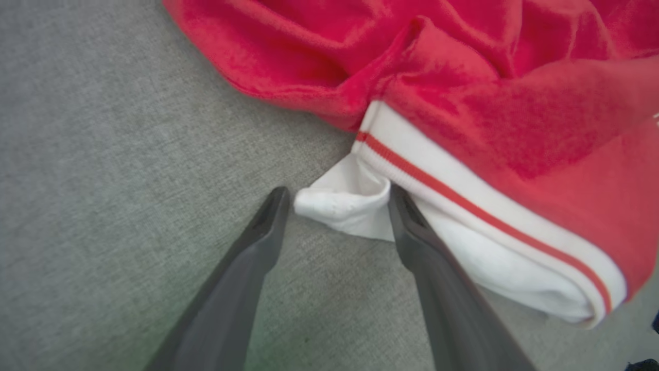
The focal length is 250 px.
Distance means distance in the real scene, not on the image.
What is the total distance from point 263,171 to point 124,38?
0.244 ft

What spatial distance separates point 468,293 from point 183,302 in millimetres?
88

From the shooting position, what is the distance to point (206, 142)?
93 millimetres

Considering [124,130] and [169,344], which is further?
[124,130]

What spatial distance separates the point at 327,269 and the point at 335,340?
0.088ft

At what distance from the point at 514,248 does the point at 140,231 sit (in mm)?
130

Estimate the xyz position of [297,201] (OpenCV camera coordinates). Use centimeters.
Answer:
(-1.1, 0.9, 9.1)

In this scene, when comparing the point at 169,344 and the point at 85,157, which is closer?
the point at 169,344

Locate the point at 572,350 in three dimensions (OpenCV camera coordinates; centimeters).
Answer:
(13.7, 9.8, 13.1)

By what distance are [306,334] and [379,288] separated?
33 mm

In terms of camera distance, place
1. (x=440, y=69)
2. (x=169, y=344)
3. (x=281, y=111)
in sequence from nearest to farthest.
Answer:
(x=169, y=344), (x=440, y=69), (x=281, y=111)

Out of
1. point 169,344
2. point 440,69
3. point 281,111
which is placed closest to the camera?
point 169,344

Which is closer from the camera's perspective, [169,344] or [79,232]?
[169,344]

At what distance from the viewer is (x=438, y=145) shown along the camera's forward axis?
0.08 m

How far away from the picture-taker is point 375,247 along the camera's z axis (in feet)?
0.34

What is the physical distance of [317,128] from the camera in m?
0.10

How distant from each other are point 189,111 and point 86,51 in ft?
0.14

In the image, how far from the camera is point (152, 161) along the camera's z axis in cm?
8.8

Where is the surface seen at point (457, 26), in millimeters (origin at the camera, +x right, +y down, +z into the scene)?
(44, -51, 84)

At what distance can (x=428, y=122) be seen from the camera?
2.98 inches

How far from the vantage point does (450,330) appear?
2.23 inches

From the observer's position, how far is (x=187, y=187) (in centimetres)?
8.9

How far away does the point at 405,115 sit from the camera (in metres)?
0.08
